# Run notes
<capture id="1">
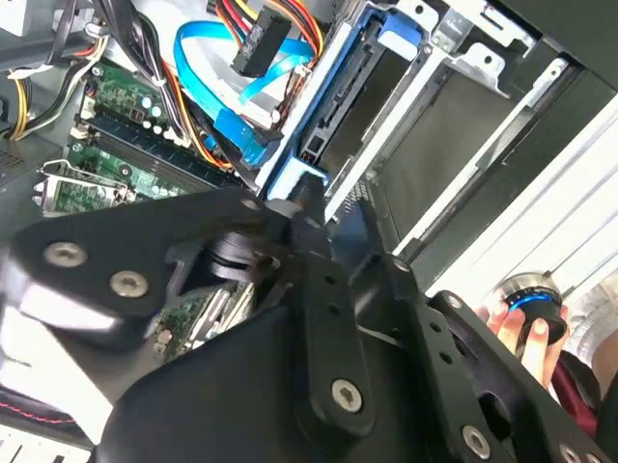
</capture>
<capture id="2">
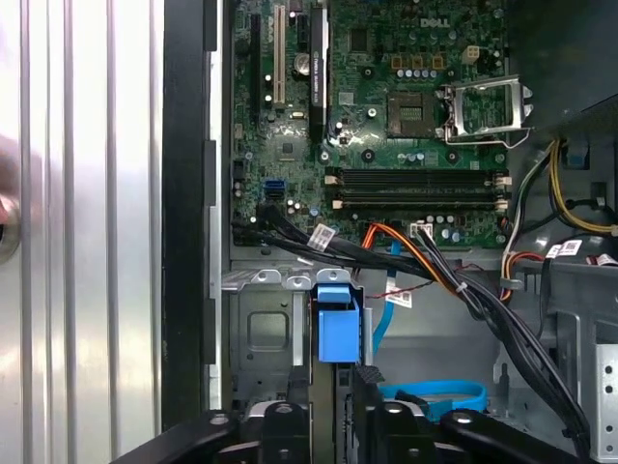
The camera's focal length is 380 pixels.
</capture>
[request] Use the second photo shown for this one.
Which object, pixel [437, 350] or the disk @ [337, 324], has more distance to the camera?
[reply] My answer is pixel [437, 350].
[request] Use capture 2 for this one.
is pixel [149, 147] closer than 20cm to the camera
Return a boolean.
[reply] false
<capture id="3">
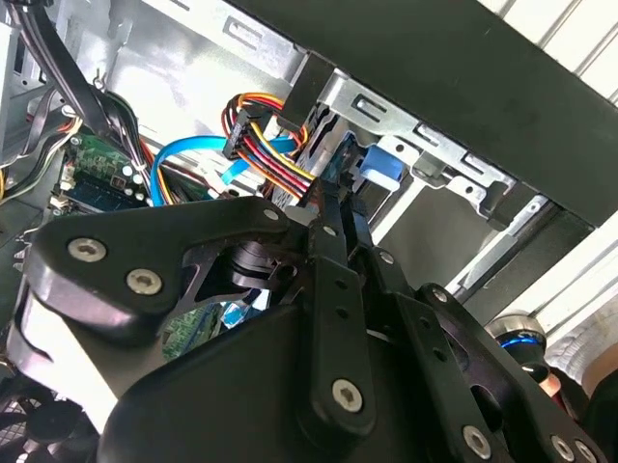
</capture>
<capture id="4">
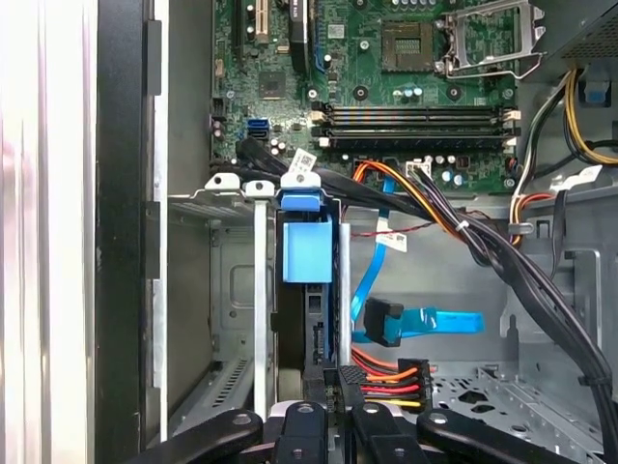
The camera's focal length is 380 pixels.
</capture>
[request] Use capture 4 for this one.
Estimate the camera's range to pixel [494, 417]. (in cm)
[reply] About 24.0cm.
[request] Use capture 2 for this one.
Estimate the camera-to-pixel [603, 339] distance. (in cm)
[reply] Its depth is about 23.2cm.
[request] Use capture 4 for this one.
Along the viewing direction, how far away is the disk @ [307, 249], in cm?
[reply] Close to 16.7cm.
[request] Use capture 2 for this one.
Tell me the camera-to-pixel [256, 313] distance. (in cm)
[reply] Estimated at 35.0cm.
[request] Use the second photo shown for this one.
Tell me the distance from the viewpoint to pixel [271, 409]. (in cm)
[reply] Somewhere near 11.2cm.
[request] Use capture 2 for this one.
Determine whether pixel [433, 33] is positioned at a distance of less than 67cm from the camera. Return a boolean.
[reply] true
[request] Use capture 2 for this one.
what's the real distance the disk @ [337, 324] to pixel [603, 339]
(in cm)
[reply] Straight line: 17.0cm.
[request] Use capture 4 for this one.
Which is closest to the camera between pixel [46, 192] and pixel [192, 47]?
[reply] Pixel [192, 47] sits closer.
